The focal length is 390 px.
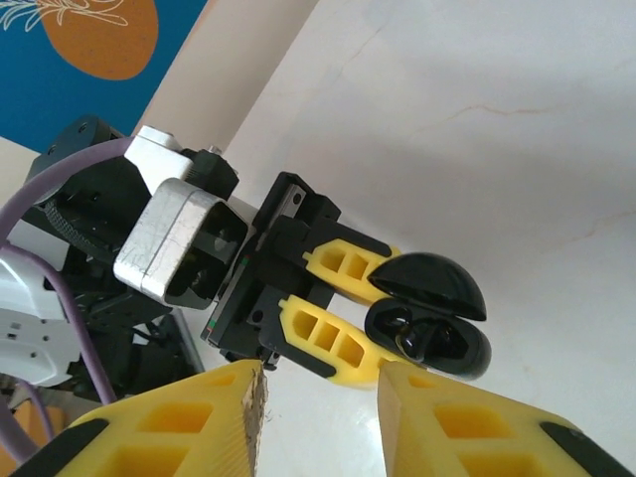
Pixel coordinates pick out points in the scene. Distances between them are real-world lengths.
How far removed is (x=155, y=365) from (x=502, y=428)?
19.52 inches

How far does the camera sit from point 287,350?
169 mm

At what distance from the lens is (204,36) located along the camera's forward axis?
64.7 centimetres

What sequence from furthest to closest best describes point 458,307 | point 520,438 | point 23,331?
point 23,331
point 458,307
point 520,438

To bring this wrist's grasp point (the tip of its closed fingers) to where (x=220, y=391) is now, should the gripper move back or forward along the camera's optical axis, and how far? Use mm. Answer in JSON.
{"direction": "back", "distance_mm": 21}

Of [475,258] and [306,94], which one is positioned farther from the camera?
[306,94]

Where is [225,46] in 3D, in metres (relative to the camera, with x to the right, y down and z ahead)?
(-0.155, -0.330, 0.669)

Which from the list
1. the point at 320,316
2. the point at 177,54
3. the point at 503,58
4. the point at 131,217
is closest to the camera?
the point at 320,316

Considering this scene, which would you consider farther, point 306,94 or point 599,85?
point 306,94

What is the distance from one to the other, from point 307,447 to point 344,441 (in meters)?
0.042

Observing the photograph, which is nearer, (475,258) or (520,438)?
(520,438)

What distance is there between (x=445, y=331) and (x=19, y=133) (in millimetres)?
682

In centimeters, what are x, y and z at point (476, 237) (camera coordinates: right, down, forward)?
(12.7, 0.0, 30.5)

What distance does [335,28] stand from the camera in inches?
22.62

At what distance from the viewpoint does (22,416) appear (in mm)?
703

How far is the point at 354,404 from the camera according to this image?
0.326 m

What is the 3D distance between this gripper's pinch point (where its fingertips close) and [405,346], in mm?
63

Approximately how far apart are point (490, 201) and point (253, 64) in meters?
0.552

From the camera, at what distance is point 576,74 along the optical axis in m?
0.296

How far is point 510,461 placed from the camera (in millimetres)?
57

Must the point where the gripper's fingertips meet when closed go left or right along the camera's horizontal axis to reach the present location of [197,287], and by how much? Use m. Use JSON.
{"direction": "left", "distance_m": 0.047}

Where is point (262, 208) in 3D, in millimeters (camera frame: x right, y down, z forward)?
(-27, -15, 204)

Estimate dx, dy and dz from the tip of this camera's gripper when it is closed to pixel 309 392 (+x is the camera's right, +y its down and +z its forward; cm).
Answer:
(-0.7, 11.1, 27.0)

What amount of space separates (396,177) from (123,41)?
1.616 ft

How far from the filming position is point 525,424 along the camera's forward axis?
0.062 meters

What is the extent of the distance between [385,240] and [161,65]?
503mm

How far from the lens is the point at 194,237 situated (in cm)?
13.3
